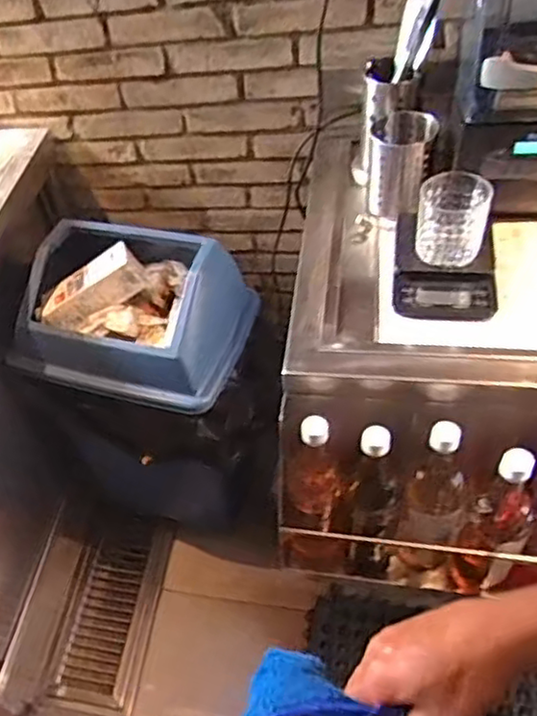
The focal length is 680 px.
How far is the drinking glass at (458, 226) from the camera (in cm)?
90.0
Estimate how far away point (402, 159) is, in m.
0.960
